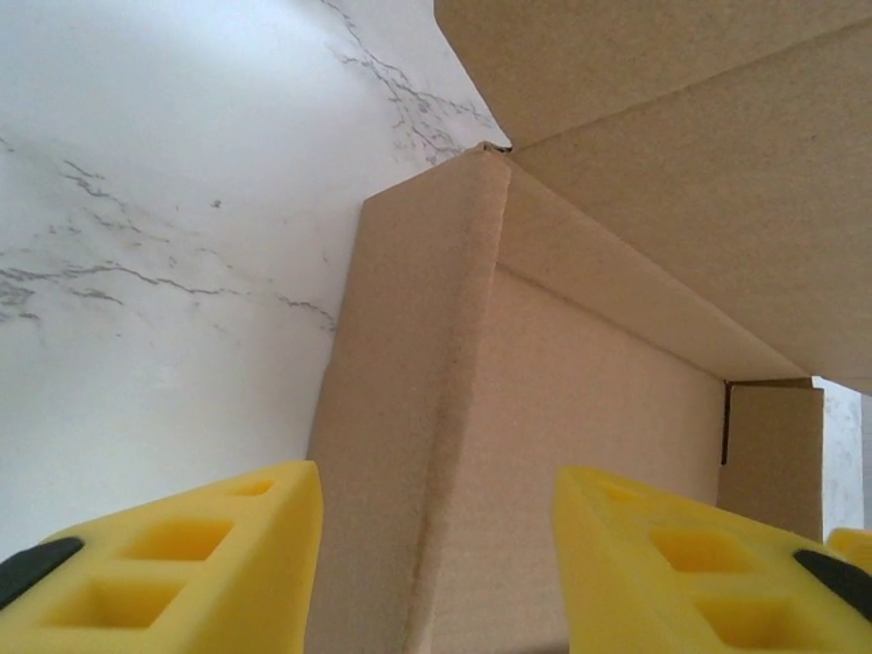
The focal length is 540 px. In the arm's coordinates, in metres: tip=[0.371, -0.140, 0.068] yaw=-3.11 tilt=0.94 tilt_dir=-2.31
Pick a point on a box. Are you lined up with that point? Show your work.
Box: pixel (594, 296)
Where the gripper would land if it went straight down: (287, 455)
Offset right in the image ~ 0.121 m
Offset up in the image ~ 0.052 m
Image right, in the arm's axes = (cos(yaw), sin(yaw)) = (cos(-3.11), sin(-3.11)) = (-1.000, -0.032)
Image up, in the arm's axes = (-sin(yaw), cos(yaw)) = (0.032, -1.000)
Move = offset right * image right + offset up * image up = 0.121 * (-1.000, -0.032) + 0.052 * (0.032, -1.000) = (-0.119, -0.056) m
New position = tip + move = (0.371, -0.140) + (-0.119, -0.056) = (0.252, -0.196) m
Length of the move = sqrt((-0.119)**2 + (-0.056)**2) = 0.132 m
Lined up (within 0.02 m)? 0.132 >= 0.02, so no
